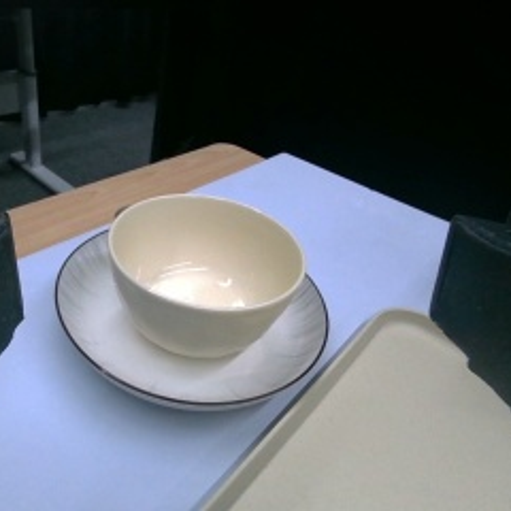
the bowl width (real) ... 11.3cm
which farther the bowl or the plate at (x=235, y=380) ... the bowl
